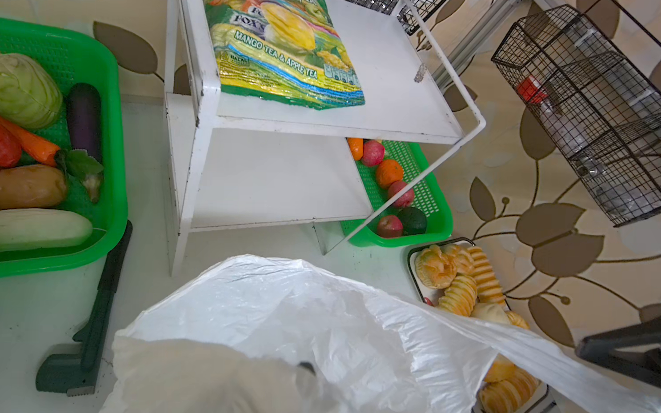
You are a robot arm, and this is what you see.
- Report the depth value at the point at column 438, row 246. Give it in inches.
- roughly 30.1 inches
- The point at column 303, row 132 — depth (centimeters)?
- roughly 24.4 centimeters
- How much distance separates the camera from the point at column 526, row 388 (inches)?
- roughly 25.5 inches
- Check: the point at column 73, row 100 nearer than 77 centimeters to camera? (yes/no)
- yes
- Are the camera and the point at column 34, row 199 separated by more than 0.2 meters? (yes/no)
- yes
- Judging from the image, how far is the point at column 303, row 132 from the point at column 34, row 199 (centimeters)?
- roughly 38.4 centimeters
